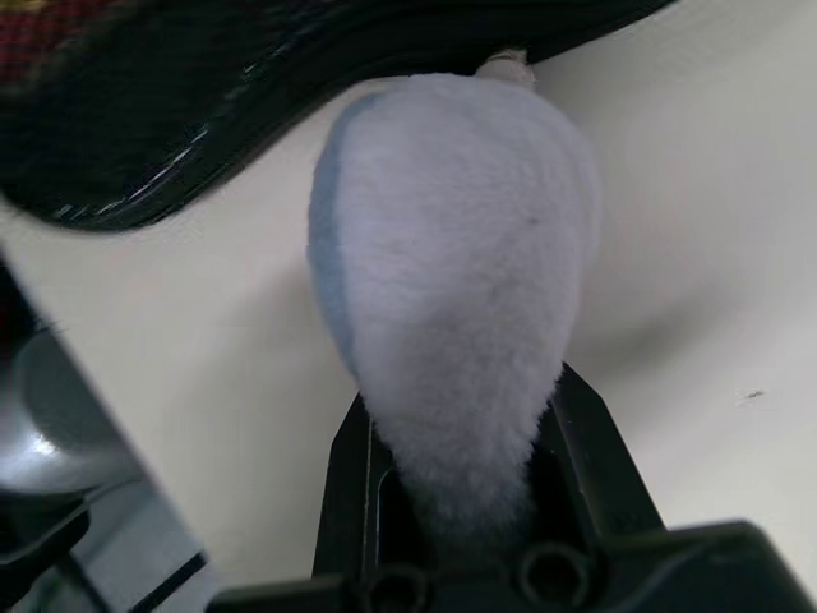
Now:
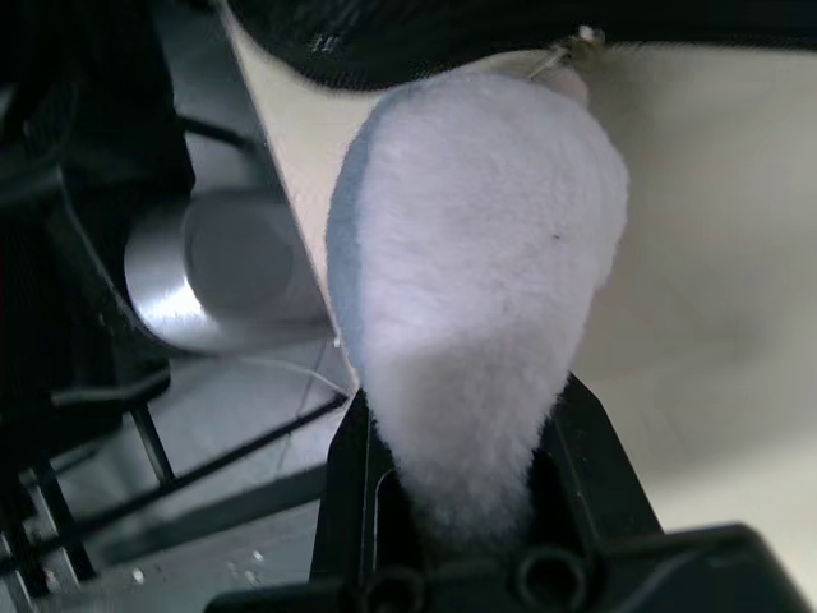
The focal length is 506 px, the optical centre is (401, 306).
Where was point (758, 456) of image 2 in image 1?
hidden
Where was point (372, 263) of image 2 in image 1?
moved
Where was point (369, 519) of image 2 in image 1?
on the gripper
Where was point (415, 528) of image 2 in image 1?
on the gripper
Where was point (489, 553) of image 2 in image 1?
on the gripper
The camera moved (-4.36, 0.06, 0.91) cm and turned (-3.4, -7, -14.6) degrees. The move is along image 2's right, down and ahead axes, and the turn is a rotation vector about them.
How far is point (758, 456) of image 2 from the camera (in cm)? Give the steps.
Same point in image 1: hidden, so can't triangulate
Estimated depth ≈ 12.6 cm
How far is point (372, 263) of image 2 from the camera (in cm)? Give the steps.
Same point in image 1: it moved, so can't triangulate
Estimated depth ≈ 5.7 cm
